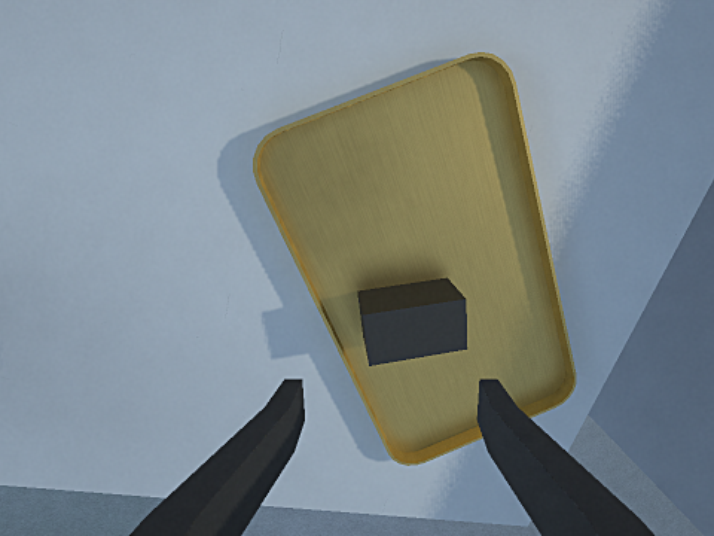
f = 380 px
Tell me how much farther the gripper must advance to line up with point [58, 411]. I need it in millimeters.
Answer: Approximately 130 millimeters.
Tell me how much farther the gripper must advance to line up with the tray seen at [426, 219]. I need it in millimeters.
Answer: Approximately 166 millimeters.
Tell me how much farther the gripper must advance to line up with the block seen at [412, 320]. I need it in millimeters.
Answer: Approximately 124 millimeters.
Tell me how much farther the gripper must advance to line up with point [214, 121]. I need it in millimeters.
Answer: Approximately 139 millimeters.
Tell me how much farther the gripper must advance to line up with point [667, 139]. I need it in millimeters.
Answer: Approximately 198 millimeters.
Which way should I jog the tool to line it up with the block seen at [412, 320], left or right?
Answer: Right.
